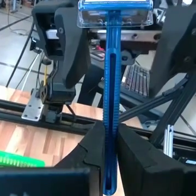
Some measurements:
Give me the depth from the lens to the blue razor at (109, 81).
3.9 in.
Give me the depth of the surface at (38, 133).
19.8 in.
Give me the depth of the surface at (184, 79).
19.6 in.
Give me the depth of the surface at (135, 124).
27.6 in.
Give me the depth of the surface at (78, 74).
5.5 in.
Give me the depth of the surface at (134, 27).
6.6 in.
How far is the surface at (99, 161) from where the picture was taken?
2.4 in.
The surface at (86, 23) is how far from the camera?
4.0 in.
